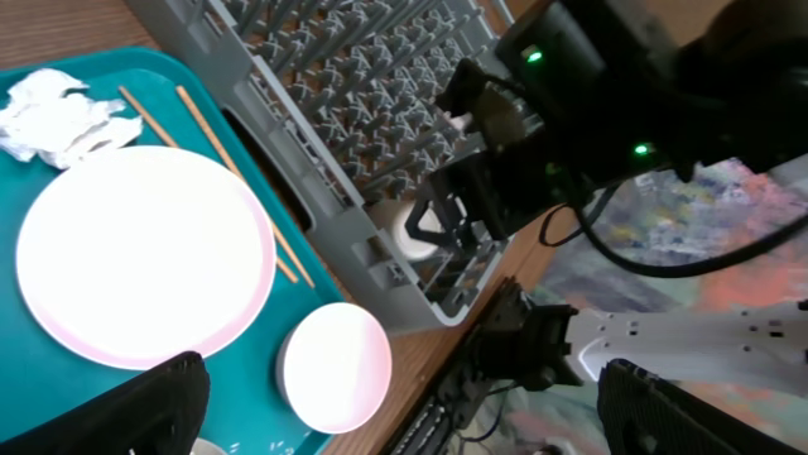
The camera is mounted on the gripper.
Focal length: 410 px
Is the bowl at 335,355 beyond where the jaws end up after a 10 cm advance along their pointing direction?
Answer: yes
How should I move, left or right, to get my gripper in line with the wooden chopstick at 181,89?
Answer: left
Question for the scene: gripper goes 75 cm ahead in its facing direction — is the wooden chopstick at 181,89 still beyond it?
Answer: no
Horizontal alignment with the bowl at 335,355 requires moving which way, left or right?
Answer: left
